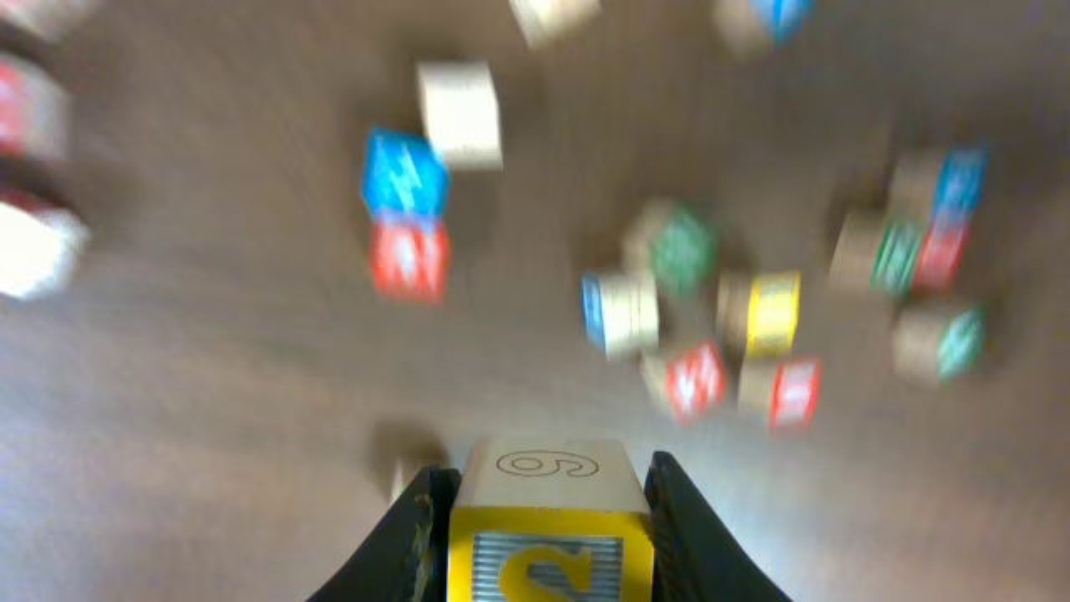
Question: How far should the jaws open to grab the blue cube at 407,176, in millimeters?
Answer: 36 mm

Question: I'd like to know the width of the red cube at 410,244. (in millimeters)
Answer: 32 mm

